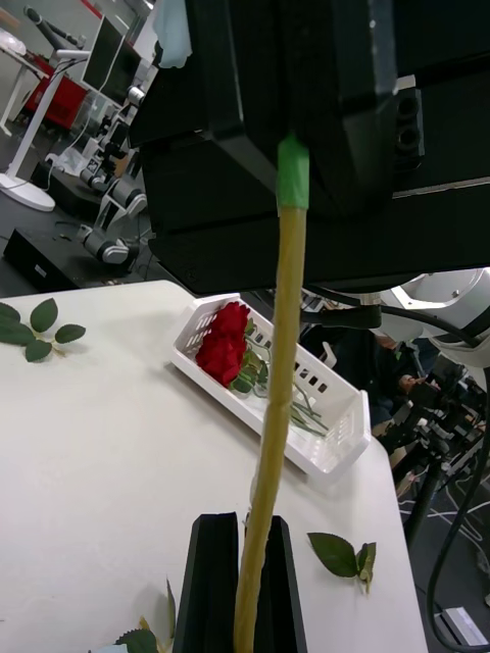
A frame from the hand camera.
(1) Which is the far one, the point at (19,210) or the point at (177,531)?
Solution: point at (19,210)
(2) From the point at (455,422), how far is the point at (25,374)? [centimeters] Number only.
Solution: 107.1
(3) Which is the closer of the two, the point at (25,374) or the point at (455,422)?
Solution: point at (25,374)
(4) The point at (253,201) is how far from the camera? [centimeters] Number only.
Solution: 10.6
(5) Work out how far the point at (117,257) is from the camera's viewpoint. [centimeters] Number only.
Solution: 242.3
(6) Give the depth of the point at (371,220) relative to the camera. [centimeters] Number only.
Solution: 9.5
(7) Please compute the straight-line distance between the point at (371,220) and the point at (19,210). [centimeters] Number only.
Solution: 329.2
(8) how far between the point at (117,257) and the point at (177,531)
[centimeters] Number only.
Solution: 221.6
